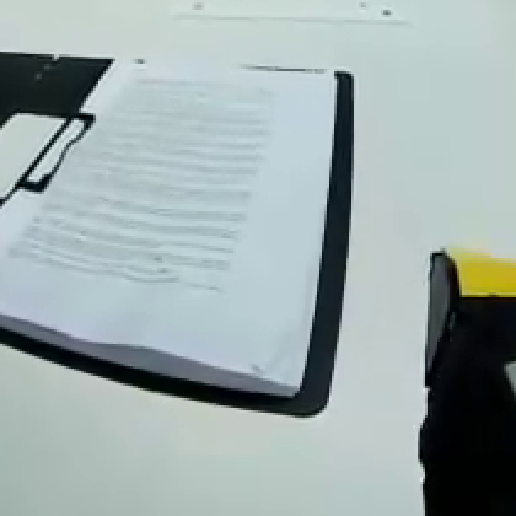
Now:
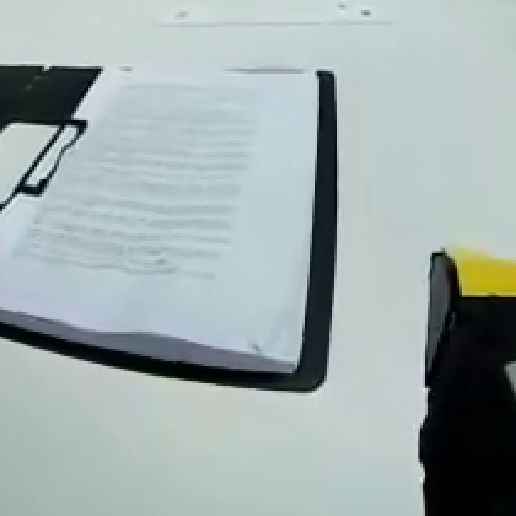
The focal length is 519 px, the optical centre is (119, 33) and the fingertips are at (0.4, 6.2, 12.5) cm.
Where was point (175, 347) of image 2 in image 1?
[174, 363]
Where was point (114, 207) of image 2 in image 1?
[116, 209]
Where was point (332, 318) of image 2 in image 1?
[339, 339]
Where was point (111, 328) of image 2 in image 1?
[109, 339]
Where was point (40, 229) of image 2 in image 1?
[39, 229]
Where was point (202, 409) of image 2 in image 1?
[202, 428]
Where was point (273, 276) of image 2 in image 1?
[281, 290]
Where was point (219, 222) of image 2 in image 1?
[227, 230]
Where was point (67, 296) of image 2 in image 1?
[65, 302]
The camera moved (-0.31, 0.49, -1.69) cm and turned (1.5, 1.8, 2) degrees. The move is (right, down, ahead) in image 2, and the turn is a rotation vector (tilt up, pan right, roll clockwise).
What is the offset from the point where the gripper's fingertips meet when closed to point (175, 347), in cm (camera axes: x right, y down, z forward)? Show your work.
In image 1: (174, 363)
Lens distortion: too large to triangulate
Depth by eye ~ 23.0 cm
Right of the camera ~ 2.9 cm
Down from the camera ~ 16.1 cm
From the fingertips = (right, down, depth) - fingertips = (2.9, 16.1, 23.0) - (0.4, 6.2, 12.5) = (2.5, 9.9, 10.5) cm
Would closing now pinch that exact spot? no
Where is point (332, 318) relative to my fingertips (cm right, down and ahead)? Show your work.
In image 1: (339, 339)
Lens distortion: too large to triangulate
Depth by eye ~ 23.4 cm
Right of the camera ~ 11.6 cm
Down from the camera ~ 15.4 cm
From the fingertips = (right, down, depth) - fingertips = (11.6, 15.4, 23.4) - (0.4, 6.2, 12.5) = (11.2, 9.2, 10.9) cm
Would closing now pinch that exact spot? no
